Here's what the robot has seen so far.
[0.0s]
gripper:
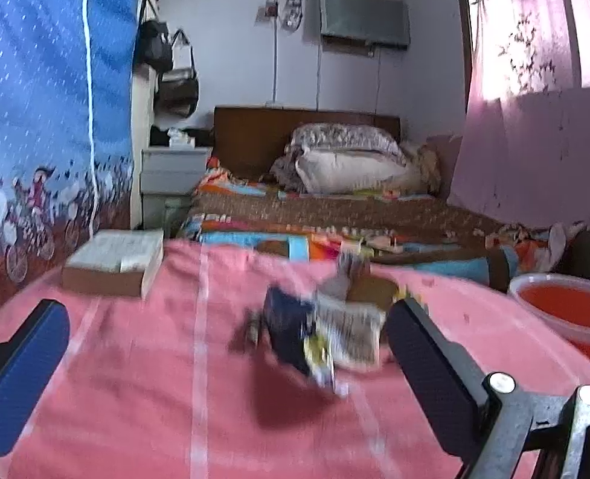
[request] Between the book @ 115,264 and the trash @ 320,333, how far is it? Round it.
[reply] 22cm
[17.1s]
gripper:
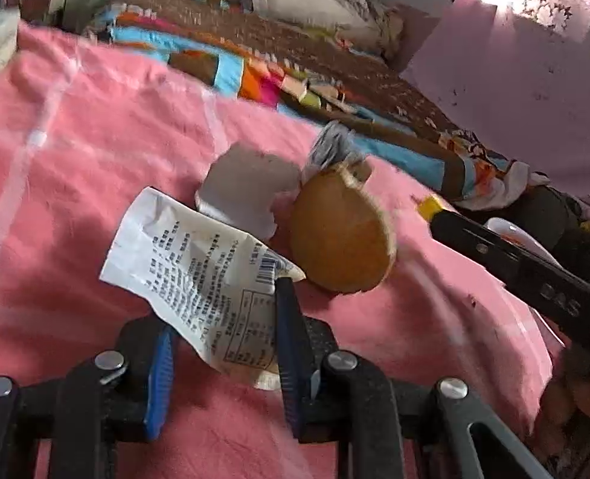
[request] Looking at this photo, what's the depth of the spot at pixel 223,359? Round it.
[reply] 11cm
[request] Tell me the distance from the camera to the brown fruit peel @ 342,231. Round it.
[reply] 15cm
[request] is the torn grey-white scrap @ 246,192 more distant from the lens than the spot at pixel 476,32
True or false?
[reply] false
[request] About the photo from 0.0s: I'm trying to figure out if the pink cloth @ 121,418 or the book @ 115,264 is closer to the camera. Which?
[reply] the pink cloth
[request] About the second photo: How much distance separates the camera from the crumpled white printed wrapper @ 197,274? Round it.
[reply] 11cm
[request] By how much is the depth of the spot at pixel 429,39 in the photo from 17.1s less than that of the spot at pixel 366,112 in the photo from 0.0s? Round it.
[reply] 111cm
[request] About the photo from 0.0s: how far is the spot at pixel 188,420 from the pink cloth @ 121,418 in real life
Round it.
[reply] 4cm
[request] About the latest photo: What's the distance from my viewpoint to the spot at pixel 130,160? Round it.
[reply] 17cm
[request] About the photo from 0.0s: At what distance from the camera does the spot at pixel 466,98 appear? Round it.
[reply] 195cm
